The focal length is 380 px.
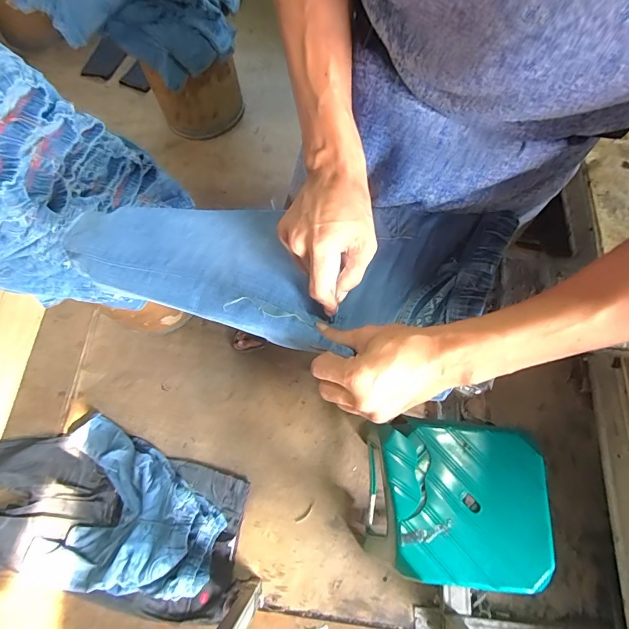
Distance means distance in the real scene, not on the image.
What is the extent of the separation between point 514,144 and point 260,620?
4.167 feet

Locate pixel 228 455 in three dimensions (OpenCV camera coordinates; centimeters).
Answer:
(-28.1, 46.3, 122.9)

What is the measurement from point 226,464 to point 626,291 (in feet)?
3.884

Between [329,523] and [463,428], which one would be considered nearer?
[463,428]

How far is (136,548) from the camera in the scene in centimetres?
104.3

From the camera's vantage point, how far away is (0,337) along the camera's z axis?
58.48 inches

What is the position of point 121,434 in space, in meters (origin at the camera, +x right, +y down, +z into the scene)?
(-0.637, 0.396, 1.240)

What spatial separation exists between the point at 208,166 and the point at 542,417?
162.6cm

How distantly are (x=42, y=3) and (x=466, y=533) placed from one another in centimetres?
197.8

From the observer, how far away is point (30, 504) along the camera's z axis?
1180mm

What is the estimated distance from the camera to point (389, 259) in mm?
418

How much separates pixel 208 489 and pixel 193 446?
0.478ft

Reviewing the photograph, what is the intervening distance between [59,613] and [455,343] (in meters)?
1.416

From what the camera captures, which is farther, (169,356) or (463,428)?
(169,356)

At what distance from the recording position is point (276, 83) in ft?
6.051

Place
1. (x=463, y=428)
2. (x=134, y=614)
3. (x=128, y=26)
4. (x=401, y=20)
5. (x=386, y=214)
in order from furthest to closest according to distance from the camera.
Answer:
1. (x=128, y=26)
2. (x=134, y=614)
3. (x=463, y=428)
4. (x=386, y=214)
5. (x=401, y=20)

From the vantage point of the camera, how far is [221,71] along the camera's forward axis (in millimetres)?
1614

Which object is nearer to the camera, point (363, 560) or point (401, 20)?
point (401, 20)

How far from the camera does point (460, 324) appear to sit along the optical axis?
1.086ft

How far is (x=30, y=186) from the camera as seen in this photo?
641 millimetres

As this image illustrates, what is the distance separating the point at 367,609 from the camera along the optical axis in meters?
1.045

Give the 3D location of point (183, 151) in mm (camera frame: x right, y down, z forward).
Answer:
(-599, -745, 1752)

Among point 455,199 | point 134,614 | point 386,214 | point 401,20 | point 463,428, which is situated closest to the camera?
point 401,20
